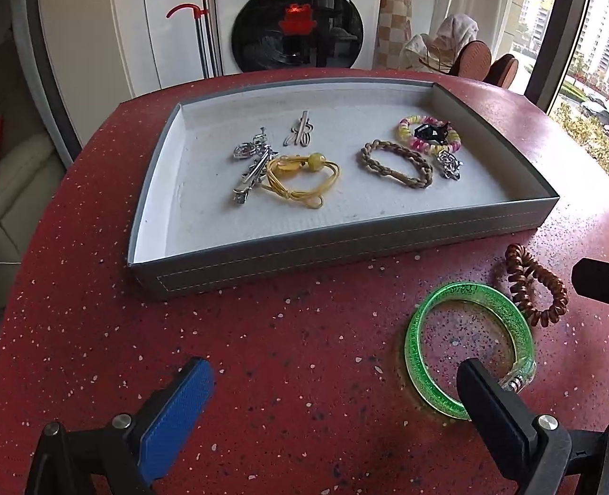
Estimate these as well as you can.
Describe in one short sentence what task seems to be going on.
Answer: A gripper seems to be sorting bracelets and other small accessories between the table and a shallow tray.
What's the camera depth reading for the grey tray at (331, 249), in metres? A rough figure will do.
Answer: 0.15
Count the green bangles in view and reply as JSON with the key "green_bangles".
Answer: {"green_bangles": 1}
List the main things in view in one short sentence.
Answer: A red speckled table holds a grey and white tray of bracelets and silver-coloured trinkets, with a green bangle, a brown coiled hair tie and gripper jaws in front of it.
